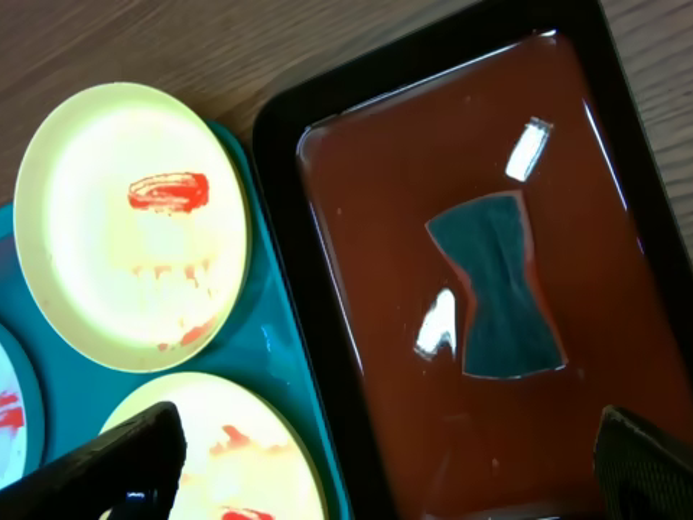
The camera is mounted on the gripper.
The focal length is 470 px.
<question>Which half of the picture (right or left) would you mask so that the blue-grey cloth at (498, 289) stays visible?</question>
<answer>left</answer>
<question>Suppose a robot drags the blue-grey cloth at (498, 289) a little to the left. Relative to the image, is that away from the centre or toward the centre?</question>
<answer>toward the centre</answer>
